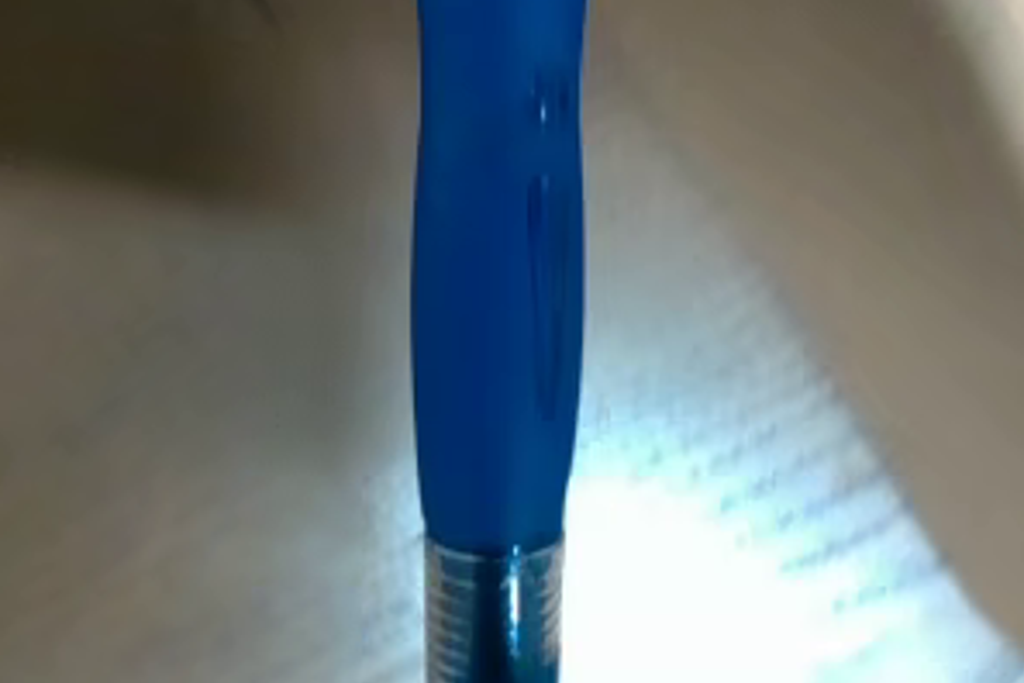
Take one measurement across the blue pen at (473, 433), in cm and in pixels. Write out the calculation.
Physical size ~ 1.1 cm
Endpoints: (419, 433), (574, 435)
Size in the image = sqrt((574 - 419)**2 + (435 - 433)**2) = 155 px
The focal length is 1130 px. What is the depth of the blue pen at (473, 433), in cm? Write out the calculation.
Distance from the camera = focal length * physical size / size in the image = 1130 * 1.1 / 155 = 8.0 cm
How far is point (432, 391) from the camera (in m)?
0.078
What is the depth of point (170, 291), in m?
0.166
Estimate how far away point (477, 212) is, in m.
0.073
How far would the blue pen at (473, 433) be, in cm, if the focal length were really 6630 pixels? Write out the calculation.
Distance from the camera = focal length * physical size / size in the image = 6630 * 1.1 / 155 = 47.1 cm
